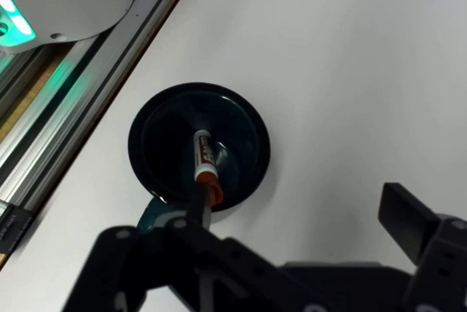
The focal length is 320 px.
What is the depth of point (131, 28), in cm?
32.3
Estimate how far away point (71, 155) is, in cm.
30.8
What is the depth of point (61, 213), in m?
0.288
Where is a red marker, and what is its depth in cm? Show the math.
Pixel: (204, 161)
Opposite edges: (194, 170), (215, 166)
Size in the image = sqrt((215 - 194)^2 + (170 - 166)^2) = 21 px
Real size: about 1.5 cm
Distance from the camera = focal length * real size / size in the image = 320 * 1.5 / 21 = 22.9 cm
